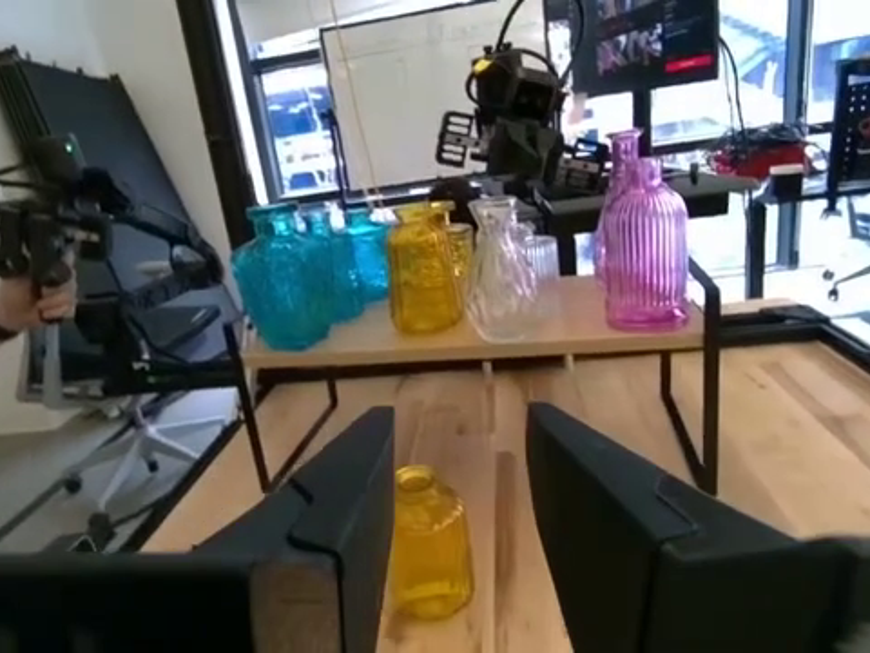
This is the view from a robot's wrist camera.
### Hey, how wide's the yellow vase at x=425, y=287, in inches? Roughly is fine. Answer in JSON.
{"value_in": 2}

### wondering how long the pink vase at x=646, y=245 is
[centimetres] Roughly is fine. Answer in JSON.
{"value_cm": 13}

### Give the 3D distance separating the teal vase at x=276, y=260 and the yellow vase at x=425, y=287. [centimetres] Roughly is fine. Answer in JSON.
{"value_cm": 13}

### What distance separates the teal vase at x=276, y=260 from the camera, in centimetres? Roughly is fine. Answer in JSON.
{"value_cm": 51}

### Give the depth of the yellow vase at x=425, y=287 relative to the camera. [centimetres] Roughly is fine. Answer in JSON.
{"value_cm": 51}

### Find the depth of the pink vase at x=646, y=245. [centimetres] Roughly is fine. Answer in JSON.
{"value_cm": 45}

